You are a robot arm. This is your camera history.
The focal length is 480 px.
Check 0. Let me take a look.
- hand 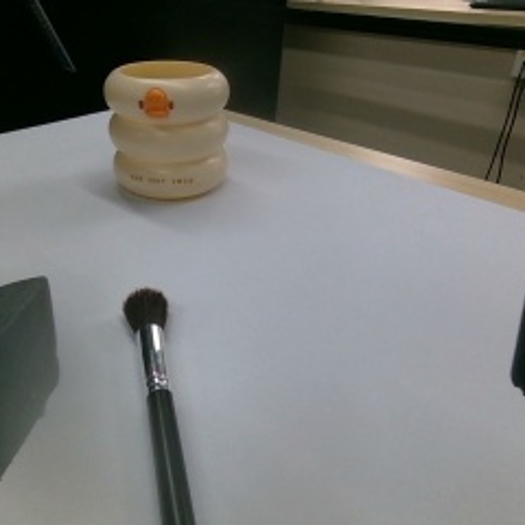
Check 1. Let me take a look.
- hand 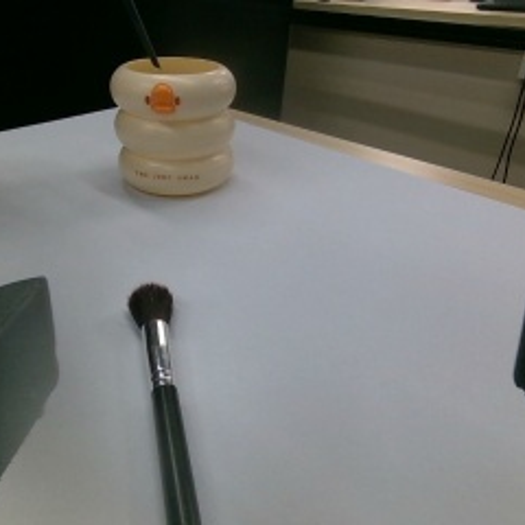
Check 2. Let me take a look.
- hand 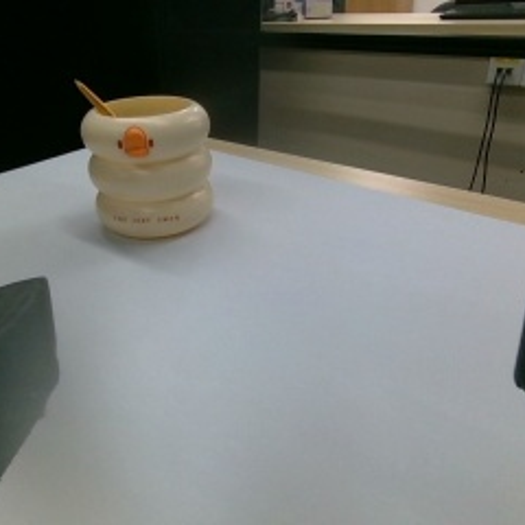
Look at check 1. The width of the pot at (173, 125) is 10 cm.
